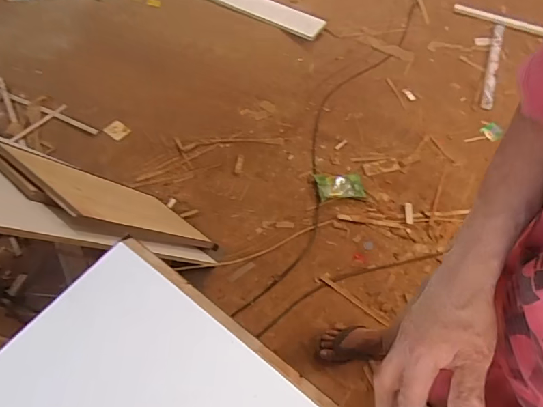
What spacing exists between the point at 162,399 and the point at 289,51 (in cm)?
163.4

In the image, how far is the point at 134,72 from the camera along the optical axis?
166.6 cm

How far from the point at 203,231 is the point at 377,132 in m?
0.764

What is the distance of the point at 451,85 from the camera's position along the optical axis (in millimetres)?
1705

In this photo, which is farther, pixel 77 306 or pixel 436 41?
pixel 436 41

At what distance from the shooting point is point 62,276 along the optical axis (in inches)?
51.22

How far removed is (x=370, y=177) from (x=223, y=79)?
2.343ft

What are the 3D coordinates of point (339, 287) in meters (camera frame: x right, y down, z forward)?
(0.209, 0.255, 1.262)

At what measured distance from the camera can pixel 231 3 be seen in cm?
188.8

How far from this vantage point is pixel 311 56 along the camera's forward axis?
1.800m

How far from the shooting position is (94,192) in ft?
3.210

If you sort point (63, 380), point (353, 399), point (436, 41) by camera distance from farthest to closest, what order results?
point (436, 41) → point (353, 399) → point (63, 380)

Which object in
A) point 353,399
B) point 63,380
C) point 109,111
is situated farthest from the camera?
point 109,111

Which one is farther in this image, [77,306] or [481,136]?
[481,136]

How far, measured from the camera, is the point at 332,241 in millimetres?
1342

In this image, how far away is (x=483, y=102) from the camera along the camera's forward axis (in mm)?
1654

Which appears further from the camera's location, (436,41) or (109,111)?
(436,41)

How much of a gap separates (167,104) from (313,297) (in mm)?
982

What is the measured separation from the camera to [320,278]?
127.8 centimetres

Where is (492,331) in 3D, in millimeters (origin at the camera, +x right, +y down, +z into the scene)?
(166, 97, 306)

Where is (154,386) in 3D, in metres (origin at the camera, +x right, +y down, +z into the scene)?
(-0.117, 0.182, 0.422)

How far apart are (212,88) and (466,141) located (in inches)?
39.90

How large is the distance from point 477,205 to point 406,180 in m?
1.177
